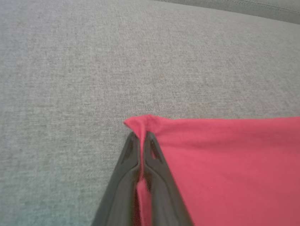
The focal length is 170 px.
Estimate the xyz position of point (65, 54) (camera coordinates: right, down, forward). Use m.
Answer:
(-0.061, -0.043, 0.126)

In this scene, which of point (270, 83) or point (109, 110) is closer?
point (109, 110)

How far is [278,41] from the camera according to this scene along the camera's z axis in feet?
0.672

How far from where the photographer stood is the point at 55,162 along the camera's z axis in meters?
0.083

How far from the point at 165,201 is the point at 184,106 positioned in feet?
0.230

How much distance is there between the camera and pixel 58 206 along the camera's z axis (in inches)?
2.90

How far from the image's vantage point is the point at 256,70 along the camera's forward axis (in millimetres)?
158

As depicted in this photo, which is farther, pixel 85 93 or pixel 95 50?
pixel 95 50

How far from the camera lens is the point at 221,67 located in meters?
0.151

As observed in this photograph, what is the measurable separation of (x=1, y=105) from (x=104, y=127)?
6.1 centimetres

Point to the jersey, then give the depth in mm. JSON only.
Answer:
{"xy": [263, 174], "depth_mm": 104}

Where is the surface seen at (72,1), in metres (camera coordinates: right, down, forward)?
(-0.077, -0.111, 0.174)

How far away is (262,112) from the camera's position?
0.130 meters

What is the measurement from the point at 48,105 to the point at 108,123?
3.7cm

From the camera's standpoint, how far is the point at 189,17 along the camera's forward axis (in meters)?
0.200

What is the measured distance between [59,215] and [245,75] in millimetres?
163

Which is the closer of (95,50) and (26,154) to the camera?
(26,154)

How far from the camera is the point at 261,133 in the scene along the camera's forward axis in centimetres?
11.7
